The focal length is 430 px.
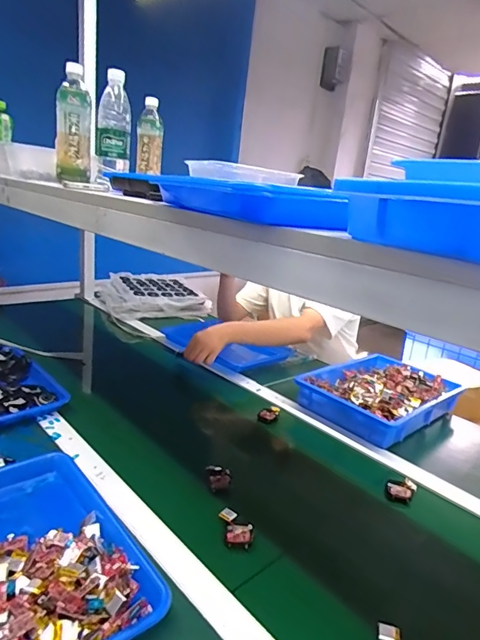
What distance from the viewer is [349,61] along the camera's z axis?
96.62 inches

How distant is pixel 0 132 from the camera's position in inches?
50.22

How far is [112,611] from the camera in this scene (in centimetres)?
43.9

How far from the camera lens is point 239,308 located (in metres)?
1.381

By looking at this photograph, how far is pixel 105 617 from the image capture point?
0.434m

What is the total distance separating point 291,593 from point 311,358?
2.334 feet

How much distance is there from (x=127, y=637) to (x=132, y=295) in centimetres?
105.6

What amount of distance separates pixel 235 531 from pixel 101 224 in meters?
0.456

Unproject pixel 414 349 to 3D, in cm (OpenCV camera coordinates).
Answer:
(109.0, 18.6, 270.1)

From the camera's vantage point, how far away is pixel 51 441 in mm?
737

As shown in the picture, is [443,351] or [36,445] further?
[443,351]

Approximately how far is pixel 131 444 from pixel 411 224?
79.0 centimetres

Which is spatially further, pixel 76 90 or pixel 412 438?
pixel 412 438

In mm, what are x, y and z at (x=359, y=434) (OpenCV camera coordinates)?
(228, 217, 826)

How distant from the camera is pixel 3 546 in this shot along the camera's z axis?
49.9 centimetres

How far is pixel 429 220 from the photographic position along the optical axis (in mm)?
279

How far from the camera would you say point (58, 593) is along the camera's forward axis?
0.428m

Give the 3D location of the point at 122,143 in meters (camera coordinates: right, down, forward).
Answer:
(-0.229, -0.344, 0.844)

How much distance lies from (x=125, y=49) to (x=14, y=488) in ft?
4.756

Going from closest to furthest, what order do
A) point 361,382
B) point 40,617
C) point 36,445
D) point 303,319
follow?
point 40,617
point 36,445
point 361,382
point 303,319

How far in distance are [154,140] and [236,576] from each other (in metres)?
0.895

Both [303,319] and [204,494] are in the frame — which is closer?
[204,494]

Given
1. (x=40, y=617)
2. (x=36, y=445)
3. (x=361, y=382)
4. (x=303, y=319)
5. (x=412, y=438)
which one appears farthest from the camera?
(x=303, y=319)
